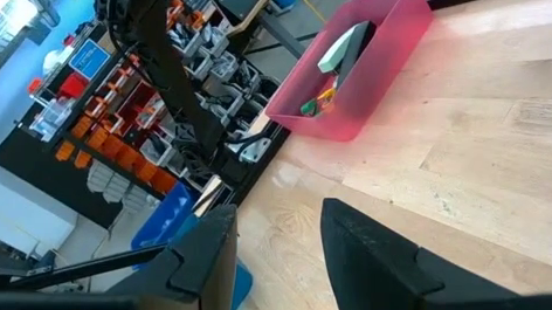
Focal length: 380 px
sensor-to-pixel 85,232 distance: 439.3 centimeters
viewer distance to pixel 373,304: 7.6 centimeters
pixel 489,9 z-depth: 48.9 centimeters
